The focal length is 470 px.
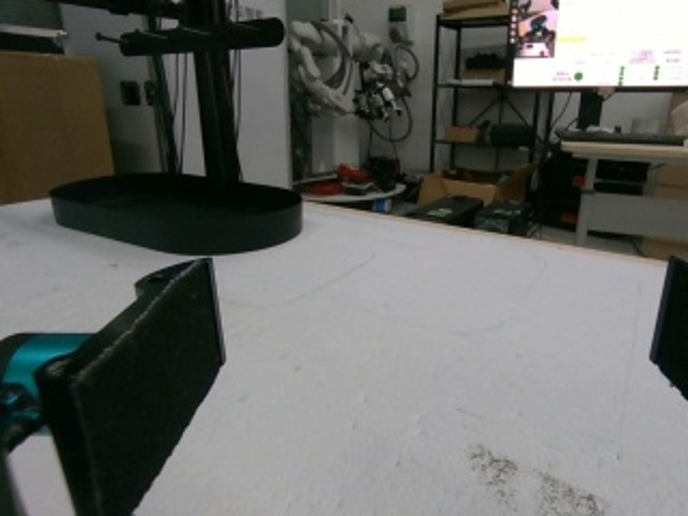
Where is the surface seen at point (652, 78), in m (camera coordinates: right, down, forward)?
(1.006, -0.586, 1.427)

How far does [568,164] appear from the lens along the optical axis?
2.576 meters

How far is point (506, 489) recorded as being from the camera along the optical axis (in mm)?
161

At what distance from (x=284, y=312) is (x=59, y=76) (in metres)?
1.462

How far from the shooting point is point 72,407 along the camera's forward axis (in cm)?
5.5

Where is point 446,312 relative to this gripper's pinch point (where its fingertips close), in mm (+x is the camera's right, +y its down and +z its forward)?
(47, 29, 184)

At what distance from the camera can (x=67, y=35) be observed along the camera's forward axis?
6.529 feet

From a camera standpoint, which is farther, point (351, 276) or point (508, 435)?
point (351, 276)

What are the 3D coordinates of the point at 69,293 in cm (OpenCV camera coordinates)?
(-18.7, 2.4, 33.8)

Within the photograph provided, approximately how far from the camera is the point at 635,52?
1.426 m

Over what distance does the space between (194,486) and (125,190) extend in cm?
52.0

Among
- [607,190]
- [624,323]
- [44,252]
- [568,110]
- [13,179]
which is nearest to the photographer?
[624,323]

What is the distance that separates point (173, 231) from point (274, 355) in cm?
20.2

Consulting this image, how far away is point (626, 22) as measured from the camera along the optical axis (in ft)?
4.632

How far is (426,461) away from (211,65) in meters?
0.475

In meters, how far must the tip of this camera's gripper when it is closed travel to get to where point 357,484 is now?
0.094

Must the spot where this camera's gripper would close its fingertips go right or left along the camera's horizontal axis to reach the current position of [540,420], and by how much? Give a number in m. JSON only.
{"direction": "right", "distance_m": 0.066}

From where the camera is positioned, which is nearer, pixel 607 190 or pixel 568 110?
pixel 607 190

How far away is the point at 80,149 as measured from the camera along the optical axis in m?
1.489

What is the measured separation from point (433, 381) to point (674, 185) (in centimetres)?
235.3

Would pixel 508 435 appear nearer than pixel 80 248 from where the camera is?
Yes

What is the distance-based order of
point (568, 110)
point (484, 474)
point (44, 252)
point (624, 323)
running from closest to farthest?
point (484, 474) → point (624, 323) → point (44, 252) → point (568, 110)

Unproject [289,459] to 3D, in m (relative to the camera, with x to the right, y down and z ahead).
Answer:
(-0.020, 0.077, 0.181)

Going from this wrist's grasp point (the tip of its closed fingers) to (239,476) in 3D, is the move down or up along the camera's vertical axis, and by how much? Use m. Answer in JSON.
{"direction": "down", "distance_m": 0.073}

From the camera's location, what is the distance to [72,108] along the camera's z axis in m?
1.453

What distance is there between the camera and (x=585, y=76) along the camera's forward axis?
151.6 centimetres

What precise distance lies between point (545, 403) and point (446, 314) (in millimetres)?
95
